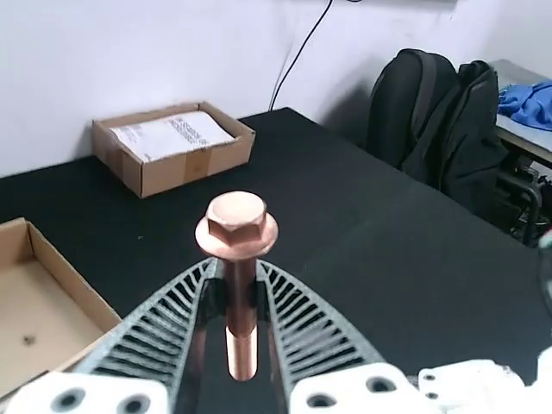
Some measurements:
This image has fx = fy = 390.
From where this photo was taken, how far away is the point at column 487, row 254 (centimetres)?
Around 55.8 cm

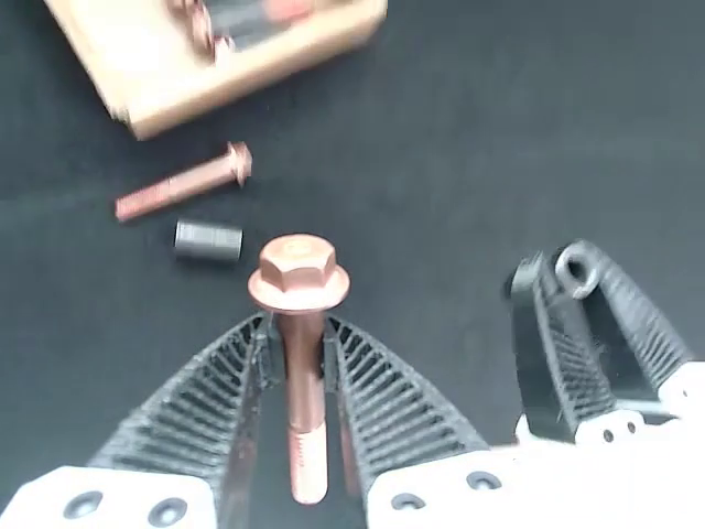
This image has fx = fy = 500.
From where this photo was taken, how far away is the loose sleeve @ column 209, row 241 (centimetres)?
Around 28.3 cm

